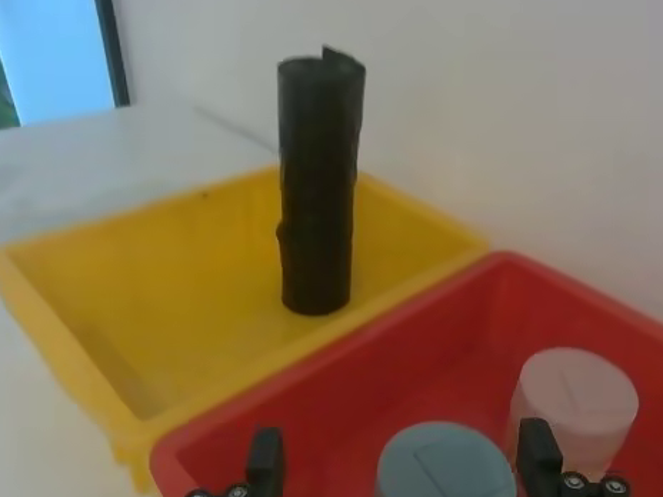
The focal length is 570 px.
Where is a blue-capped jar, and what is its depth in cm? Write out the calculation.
Location: (445, 489)
Opposite edges: (377, 484), (514, 491)
Apparent span = sqrt((514 - 377)^2 + (491 - 484)^2) = 137 px
Physical span: about 4.8 cm
Distance = focal length * physical span / apparent span = 570 * 4.8 / 137 = 20.0 cm
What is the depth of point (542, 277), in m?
0.33
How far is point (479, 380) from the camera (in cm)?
35.4
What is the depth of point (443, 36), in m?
0.41
